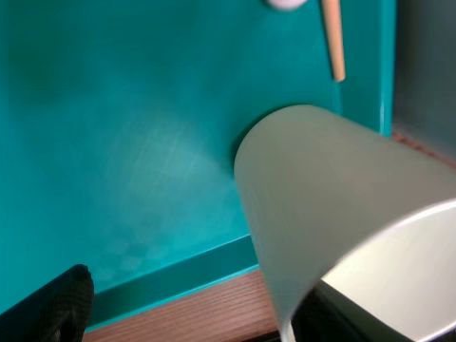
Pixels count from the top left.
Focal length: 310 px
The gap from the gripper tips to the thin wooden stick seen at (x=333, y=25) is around 110 mm.
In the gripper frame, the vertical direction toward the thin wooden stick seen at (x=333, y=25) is up.
